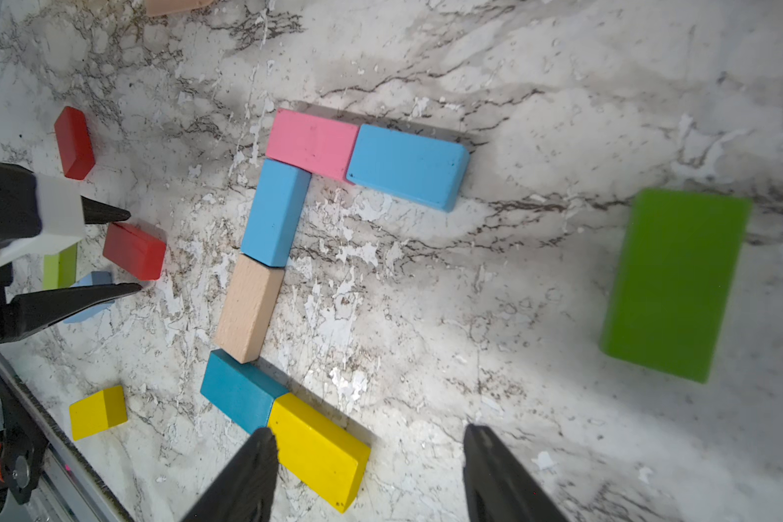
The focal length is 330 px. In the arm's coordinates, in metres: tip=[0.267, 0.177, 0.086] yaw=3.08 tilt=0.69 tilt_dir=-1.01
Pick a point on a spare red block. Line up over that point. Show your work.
Spare red block: pixel (134, 251)
Spot straight below the gripper: (434, 380)
Gap right in the picture ≈ -0.237 m
Gap up in the picture ≈ 0.068 m
Picture right, in the arm's axes = (cos(yaw), sin(yaw)) = (cos(3.08), sin(3.08)) = (-0.998, 0.062)
Picture up, in the arm's axes = (-sin(yaw), cos(yaw)) = (-0.062, -0.998)
Move = gap right × picture right + gap up × picture up = -0.237 × (-0.998, 0.062) + 0.068 × (-0.062, -0.998) = (0.232, -0.083) m
New position = tip + move = (0.267, 0.177) + (0.232, -0.083) = (0.499, 0.094) m
Distance to move = √(0.232² + (-0.083)²) = 0.246 m
Already lined up (within 0.02 m)? 0.246 ≥ 0.02, so no
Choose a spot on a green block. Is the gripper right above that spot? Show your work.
Green block: pixel (675, 283)
Spot straight below the gripper: (434, 380)
Gap right in the picture ≈ 0.090 m
Gap up in the picture ≈ 0.047 m
Picture right, in the arm's axes = (cos(yaw), sin(yaw)) = (cos(3.08), sin(3.08)) = (-0.998, 0.062)
Picture up, in the arm's axes = (-sin(yaw), cos(yaw)) = (-0.062, -0.998)
Move = gap right × picture right + gap up × picture up = 0.090 × (-0.998, 0.062) + 0.047 × (-0.062, -0.998) = (-0.093, -0.041) m
New position = tip + move = (0.267, 0.177) + (-0.093, -0.041) = (0.174, 0.136) m
Distance to move = √((-0.093)² + (-0.041)²) = 0.102 m
Lined up (within 0.02 m)? 0.102 ≥ 0.02, so no
